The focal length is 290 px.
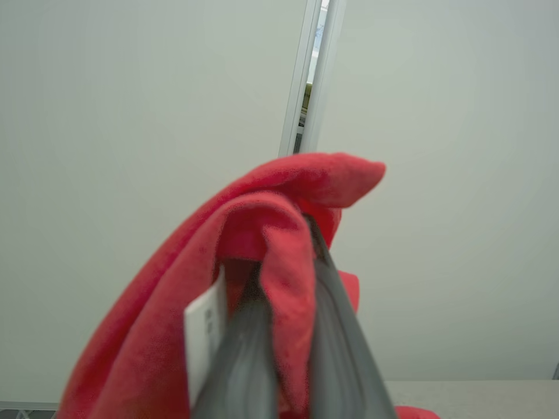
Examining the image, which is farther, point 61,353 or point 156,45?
point 61,353

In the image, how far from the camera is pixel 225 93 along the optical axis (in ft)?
1.826

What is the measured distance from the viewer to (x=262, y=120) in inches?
22.77

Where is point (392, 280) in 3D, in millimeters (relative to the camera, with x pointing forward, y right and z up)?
(698, 281, -179)

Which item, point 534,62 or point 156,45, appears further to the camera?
point 534,62

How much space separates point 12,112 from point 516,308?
128.2cm

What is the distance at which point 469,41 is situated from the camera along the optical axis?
0.608 metres

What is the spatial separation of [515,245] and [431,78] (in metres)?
0.524

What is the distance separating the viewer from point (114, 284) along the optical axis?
585mm

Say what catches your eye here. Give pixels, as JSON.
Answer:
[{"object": "trimmed red garment", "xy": [253, 233]}, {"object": "white tag", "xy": [207, 325]}]

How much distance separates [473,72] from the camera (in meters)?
0.627

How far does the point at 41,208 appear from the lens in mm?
536

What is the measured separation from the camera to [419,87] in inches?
24.17

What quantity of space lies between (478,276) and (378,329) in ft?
1.030

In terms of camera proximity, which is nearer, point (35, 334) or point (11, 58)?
point (11, 58)

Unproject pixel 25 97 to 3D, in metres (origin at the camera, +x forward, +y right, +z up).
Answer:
(0.498, -0.440, 0.194)

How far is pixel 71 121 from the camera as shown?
51.9 centimetres
